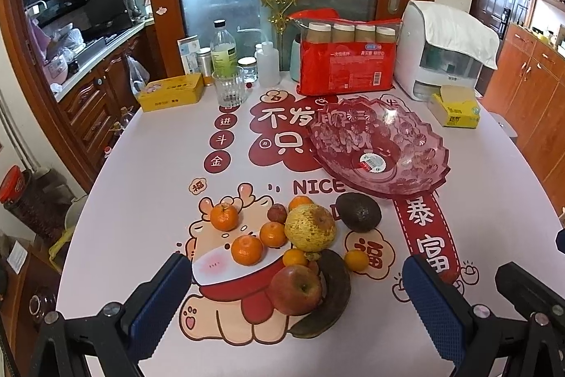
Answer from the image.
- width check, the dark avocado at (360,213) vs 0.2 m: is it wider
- no
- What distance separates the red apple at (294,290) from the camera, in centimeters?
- It's roughly 28 cm from the lens.
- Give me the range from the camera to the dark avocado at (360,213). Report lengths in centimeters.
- About 36 cm.
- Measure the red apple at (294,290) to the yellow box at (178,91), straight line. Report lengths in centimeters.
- 59 cm or so.
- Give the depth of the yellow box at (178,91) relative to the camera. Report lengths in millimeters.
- Roughly 601 mm.
